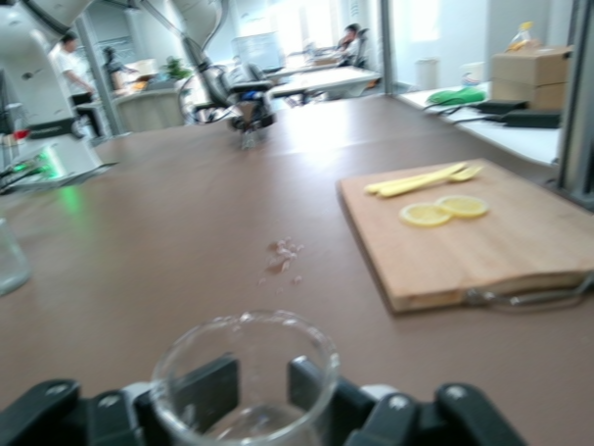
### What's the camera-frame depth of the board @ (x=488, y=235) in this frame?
Around 0.387 m.

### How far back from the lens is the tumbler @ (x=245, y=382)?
Looks like 0.143 m.

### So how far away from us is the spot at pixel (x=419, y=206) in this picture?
Roughly 0.465 m from the viewpoint.

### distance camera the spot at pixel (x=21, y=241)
The camera is 0.615 m from the spot at pixel (x=21, y=241).

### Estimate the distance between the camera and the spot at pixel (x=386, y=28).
That's 1.482 m.

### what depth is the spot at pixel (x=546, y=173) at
I'd estimate 0.558 m.

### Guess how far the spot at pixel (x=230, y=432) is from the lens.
Around 0.135 m.

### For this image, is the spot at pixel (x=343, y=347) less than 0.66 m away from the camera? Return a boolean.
True

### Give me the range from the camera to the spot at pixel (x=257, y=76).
Close to 1.094 m.

